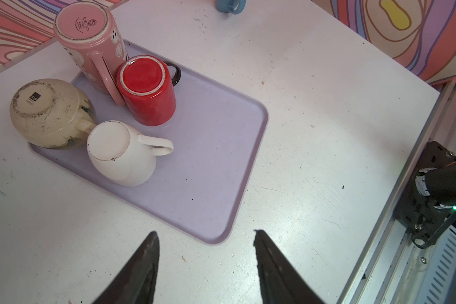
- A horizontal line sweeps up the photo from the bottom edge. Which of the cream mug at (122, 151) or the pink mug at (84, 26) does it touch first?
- The cream mug
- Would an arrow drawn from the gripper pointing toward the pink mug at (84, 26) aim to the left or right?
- Left
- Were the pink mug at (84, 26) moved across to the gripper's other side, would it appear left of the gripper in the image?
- No
